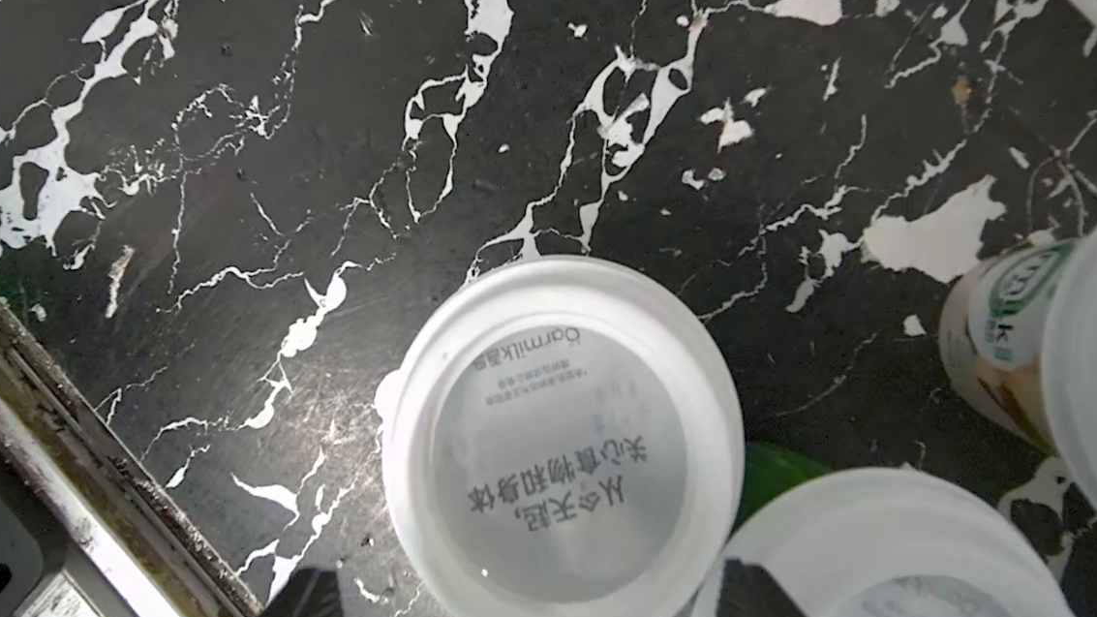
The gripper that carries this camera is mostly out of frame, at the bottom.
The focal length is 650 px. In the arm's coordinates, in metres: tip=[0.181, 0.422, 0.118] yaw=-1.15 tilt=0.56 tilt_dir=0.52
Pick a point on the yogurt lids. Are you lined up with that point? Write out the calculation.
Yogurt lids: at (560, 454)
Going straight down, the gripper lands at: (543, 518)
Gap right in the picture ~ 0.003 m
Gap up in the picture ~ 0.011 m
Picture right, in the arm's axes = (cos(yaw), sin(yaw)) = (cos(-1.15), sin(-1.15)) = (0.408, -0.913)
Picture up, in the arm's axes = (-sin(yaw), cos(yaw)) = (0.913, 0.408)
Move = gap right * picture right + gap up * picture up = 0.003 * (0.408, -0.913) + 0.011 * (0.913, 0.408) = (0.011, 0.002) m
Target = tip + move = (0.181, 0.422) + (0.011, 0.002) = (0.192, 0.424) m
Distance to move = sqrt(0.011**2 + 0.002**2) = 0.011 m
Lined up (within 0.02 m)? 0.011 < 0.02, so yes
